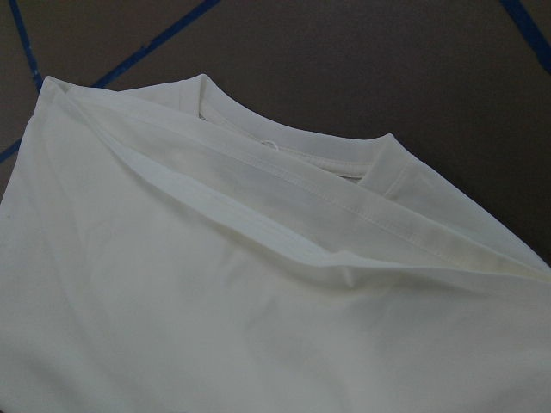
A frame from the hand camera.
From the camera's viewpoint, the closer of the spot at pixel (x=311, y=134) and the spot at pixel (x=139, y=80) is the spot at pixel (x=311, y=134).
The distance separating the spot at pixel (x=451, y=335) and the spot at pixel (x=139, y=181) is roughly 272 millimetres.
The estimated depth of the spot at pixel (x=159, y=78) from the camera is 361 millimetres.
The nearer to the camera, of the spot at pixel (x=139, y=181) and the spot at pixel (x=451, y=335), is the spot at pixel (x=451, y=335).
The 3D distance between the spot at pixel (x=139, y=80) and the spot at pixel (x=115, y=18) comes to 74 millimetres.
From the look of it, the spot at pixel (x=115, y=18) is 386 millimetres from the camera.
The camera is separated from the spot at pixel (x=95, y=323) by 352 millimetres.
